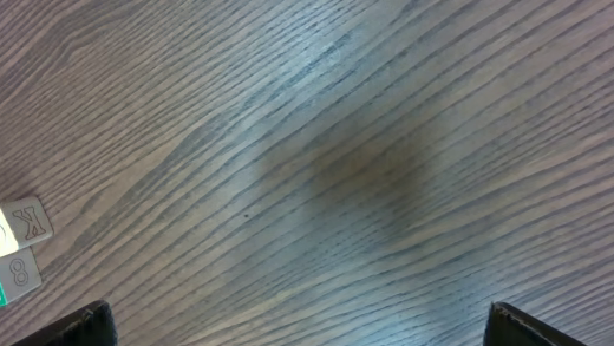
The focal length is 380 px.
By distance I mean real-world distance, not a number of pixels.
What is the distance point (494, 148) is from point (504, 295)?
9.3 cm

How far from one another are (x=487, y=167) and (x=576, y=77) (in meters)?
0.067

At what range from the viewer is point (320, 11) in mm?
221

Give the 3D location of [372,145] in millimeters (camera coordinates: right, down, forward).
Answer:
(39, -16, 231)

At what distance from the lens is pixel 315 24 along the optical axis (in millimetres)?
223

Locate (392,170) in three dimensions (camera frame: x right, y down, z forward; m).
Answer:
(0.051, -0.001, 0.232)

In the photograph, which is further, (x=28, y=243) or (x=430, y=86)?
(x=28, y=243)

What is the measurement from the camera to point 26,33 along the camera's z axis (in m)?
0.240

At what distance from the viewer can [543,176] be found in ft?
0.735

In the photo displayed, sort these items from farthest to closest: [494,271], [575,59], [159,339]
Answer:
[159,339] > [494,271] > [575,59]

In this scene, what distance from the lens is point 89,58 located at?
23.9 centimetres

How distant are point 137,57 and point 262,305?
0.179m

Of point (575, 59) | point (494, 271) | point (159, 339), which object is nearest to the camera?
point (575, 59)

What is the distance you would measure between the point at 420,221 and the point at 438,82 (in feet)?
0.272

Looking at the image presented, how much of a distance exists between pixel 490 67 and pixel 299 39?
0.358 ft

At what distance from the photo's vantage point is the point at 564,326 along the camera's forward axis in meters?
0.237

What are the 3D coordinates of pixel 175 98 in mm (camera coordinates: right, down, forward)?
(-82, -46, 237)

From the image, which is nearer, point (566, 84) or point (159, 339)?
point (566, 84)

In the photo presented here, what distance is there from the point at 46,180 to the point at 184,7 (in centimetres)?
15.0

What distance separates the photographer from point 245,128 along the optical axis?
23.6 cm

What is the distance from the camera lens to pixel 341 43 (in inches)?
8.77

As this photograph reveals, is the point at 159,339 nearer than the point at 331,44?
No

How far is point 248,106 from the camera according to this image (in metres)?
0.234
